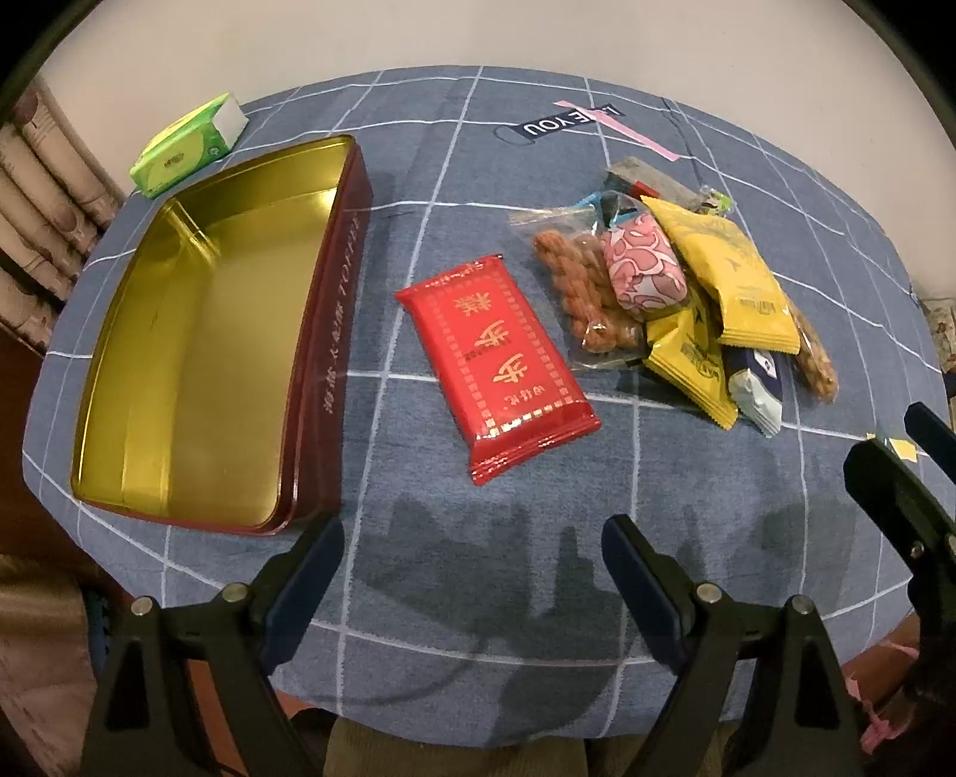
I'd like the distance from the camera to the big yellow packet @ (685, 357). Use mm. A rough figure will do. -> 147 mm
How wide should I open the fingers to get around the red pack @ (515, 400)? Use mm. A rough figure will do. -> 55 mm
